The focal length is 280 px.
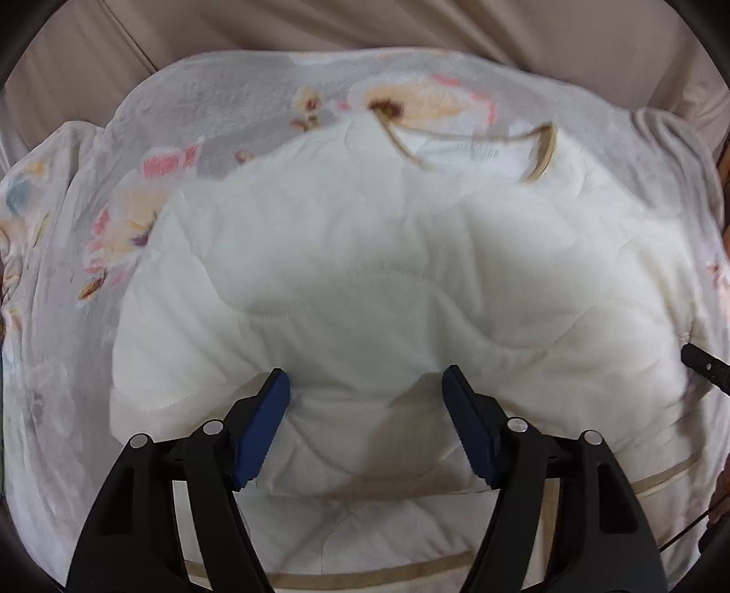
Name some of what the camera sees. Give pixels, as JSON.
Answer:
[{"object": "cream quilted jacket", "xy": [365, 273]}]

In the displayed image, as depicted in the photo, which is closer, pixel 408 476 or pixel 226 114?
pixel 408 476

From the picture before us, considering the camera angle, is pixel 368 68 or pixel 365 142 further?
pixel 368 68

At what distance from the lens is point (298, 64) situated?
0.987 ft

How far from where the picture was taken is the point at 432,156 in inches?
9.08

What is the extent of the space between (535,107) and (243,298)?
0.391m

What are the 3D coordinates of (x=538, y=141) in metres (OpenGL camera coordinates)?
(0.183, 0.165, -0.221)

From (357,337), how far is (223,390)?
3.13 inches

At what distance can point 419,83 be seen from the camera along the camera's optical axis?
0.251 m

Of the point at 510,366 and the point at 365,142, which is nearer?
the point at 510,366

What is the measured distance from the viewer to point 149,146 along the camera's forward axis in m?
0.243

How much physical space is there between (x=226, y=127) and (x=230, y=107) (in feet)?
0.167

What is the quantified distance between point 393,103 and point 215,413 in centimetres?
30.9

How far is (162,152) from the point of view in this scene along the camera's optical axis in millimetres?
242

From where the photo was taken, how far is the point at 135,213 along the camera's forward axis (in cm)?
21.9

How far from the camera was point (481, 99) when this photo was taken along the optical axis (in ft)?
0.794

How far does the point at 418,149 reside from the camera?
0.233 metres

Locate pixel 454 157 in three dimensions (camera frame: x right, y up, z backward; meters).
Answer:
(0.084, 0.130, -0.230)
